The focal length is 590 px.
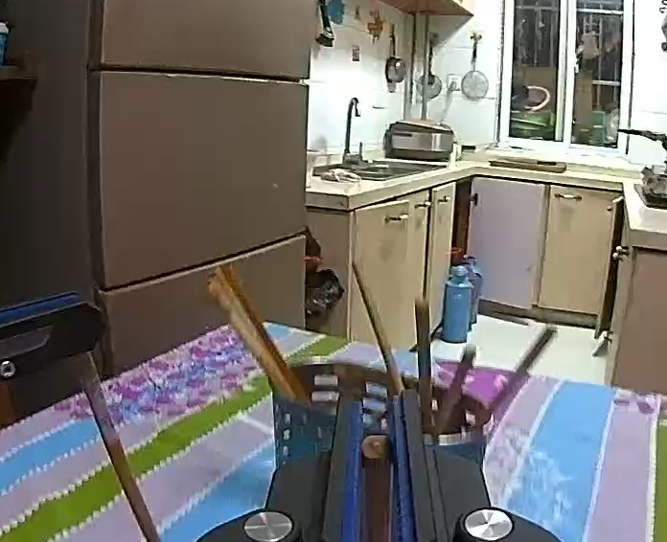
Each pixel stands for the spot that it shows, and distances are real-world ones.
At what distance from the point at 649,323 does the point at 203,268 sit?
1.122 meters

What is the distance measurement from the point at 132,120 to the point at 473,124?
276.2cm

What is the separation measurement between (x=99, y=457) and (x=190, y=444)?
9.2 centimetres

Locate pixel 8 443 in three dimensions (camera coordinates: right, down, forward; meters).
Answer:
(-0.334, 0.177, 0.519)

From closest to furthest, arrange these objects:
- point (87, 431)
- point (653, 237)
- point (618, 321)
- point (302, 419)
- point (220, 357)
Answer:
point (302, 419) → point (87, 431) → point (220, 357) → point (653, 237) → point (618, 321)

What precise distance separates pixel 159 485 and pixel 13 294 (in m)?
0.799

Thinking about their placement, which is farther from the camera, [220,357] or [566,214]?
[566,214]

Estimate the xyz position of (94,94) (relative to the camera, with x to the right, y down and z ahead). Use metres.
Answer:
(-0.371, -0.268, 0.828)

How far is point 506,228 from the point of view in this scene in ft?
9.597

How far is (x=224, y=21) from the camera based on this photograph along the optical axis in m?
0.998

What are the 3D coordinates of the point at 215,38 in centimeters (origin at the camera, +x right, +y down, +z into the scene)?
(-21.6, -41.3, 98.8)

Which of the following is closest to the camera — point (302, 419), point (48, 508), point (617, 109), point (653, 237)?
point (302, 419)

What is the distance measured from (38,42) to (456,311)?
2.216 m

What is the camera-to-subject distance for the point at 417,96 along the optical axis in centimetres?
338.2

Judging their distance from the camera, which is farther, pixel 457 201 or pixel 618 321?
pixel 457 201

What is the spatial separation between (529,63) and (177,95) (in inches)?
111.01

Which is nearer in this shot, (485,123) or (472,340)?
(472,340)

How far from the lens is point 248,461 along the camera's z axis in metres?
0.530

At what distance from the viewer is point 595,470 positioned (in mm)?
501

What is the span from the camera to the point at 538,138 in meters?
3.299

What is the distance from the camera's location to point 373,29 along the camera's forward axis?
288.1cm

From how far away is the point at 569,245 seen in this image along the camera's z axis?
2.787m

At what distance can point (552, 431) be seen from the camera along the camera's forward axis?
1.902 ft
